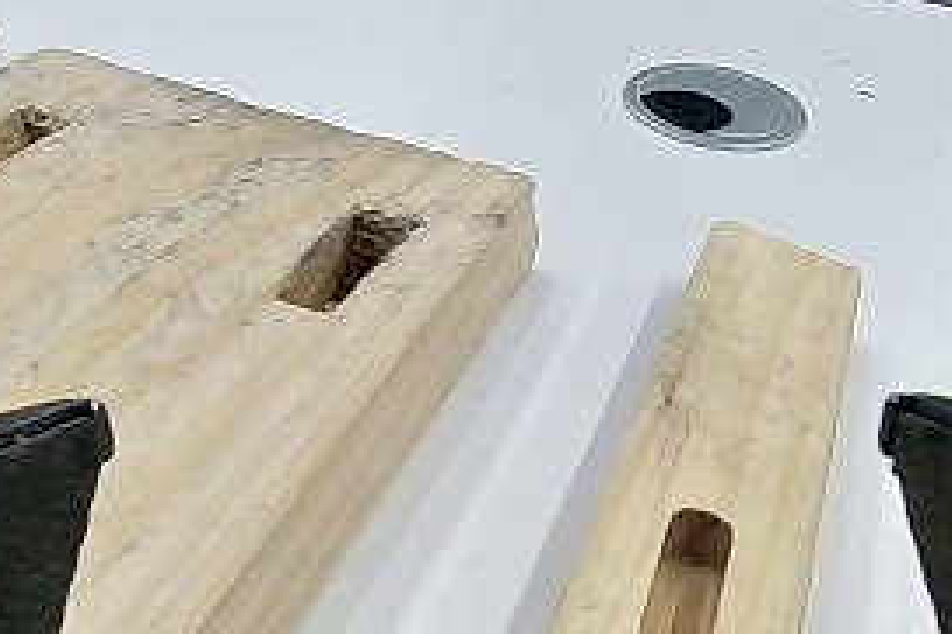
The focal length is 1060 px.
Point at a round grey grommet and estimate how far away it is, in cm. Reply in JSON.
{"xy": [719, 106], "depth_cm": 34.9}
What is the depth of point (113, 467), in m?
0.169
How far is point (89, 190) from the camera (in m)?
0.231
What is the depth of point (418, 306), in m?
0.210
